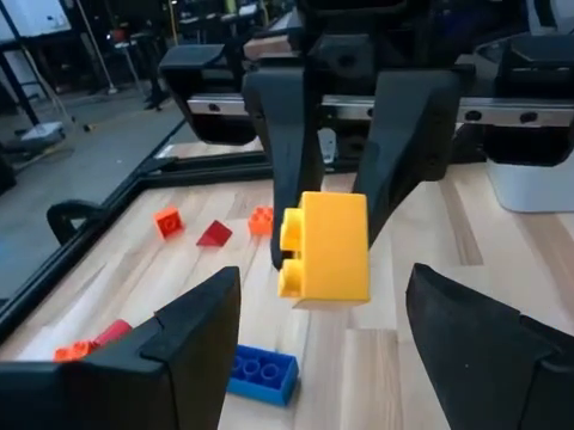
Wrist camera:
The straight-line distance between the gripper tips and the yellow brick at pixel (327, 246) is 0.011 metres.
